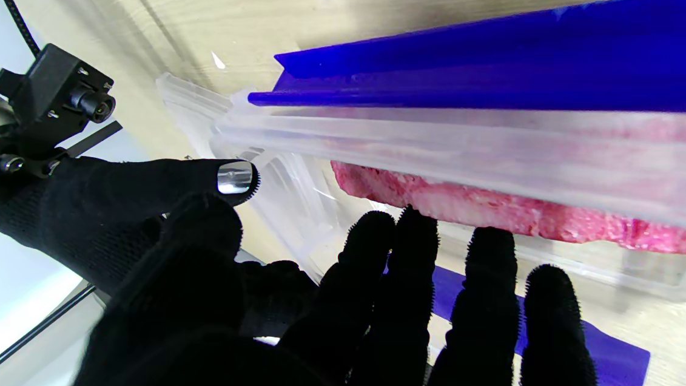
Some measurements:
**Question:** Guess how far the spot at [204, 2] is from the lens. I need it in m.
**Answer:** 0.192

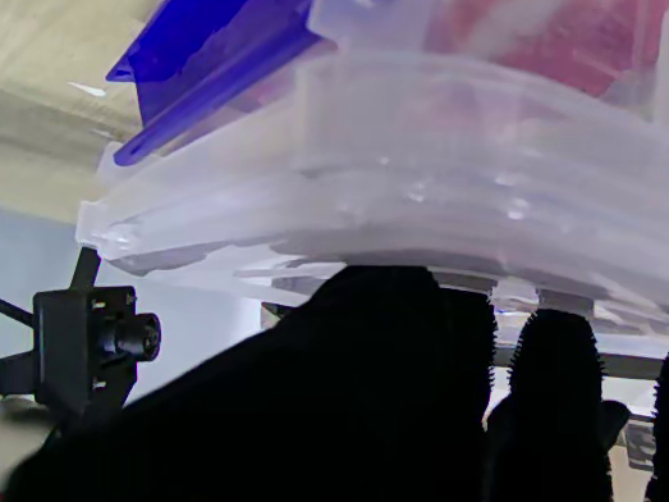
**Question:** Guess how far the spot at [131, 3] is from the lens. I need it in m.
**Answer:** 0.220

